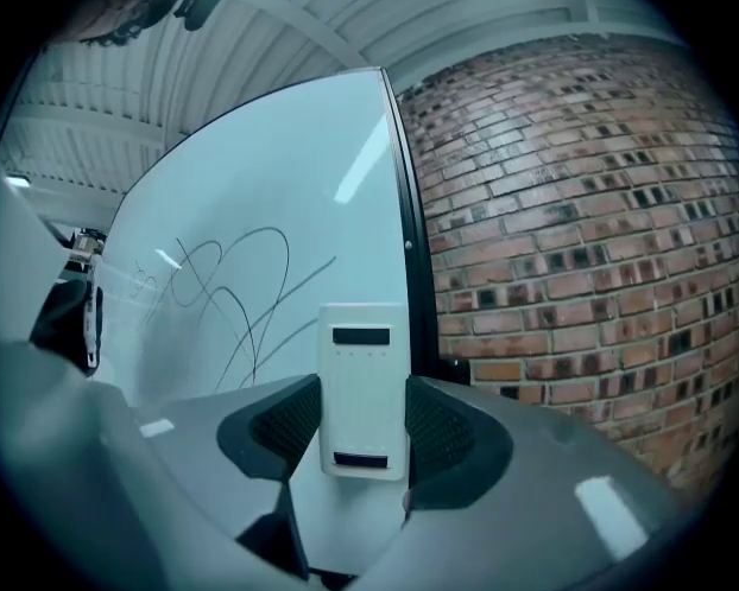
**How far off is the whiteboard at x=296, y=179 from whoever took this picture?
(A) 96 mm
(B) 55 mm
(C) 168 mm**
(C) 168 mm

**which one closer to camera, point x=447, y=186 or the white eraser at x=362, y=369?
(A) point x=447, y=186
(B) the white eraser at x=362, y=369**
(B) the white eraser at x=362, y=369

**Point x=460, y=423 or point x=240, y=183: which one is nearer the camera?
(A) point x=240, y=183
(B) point x=460, y=423**
(B) point x=460, y=423

**what depth is point x=377, y=226 at
(A) 146 mm
(B) 209 mm
(C) 101 mm**
(A) 146 mm

